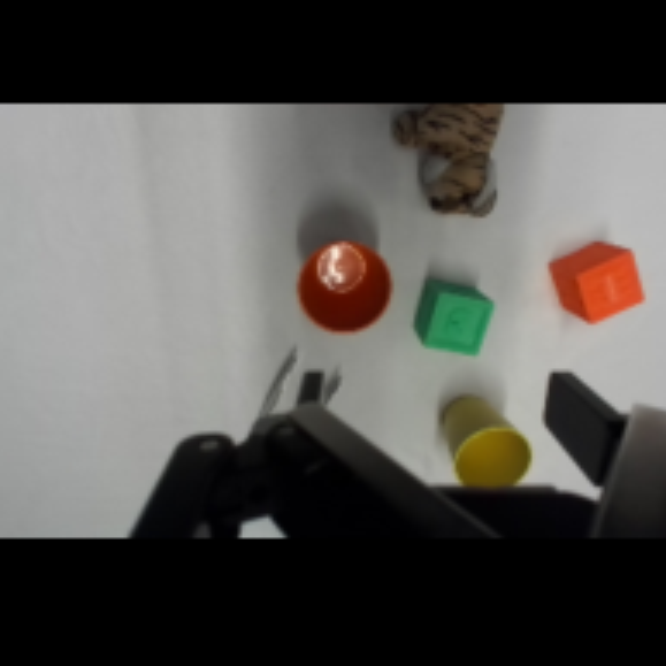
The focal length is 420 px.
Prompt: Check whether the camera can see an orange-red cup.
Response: yes

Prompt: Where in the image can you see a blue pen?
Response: blue pen not visible

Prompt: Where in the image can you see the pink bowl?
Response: no pink bowl in view

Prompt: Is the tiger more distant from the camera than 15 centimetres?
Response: yes

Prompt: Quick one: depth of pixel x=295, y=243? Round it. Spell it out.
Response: forty-one centimetres

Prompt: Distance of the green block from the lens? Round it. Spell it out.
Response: thirty-nine centimetres

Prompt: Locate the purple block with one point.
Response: no purple block in this image

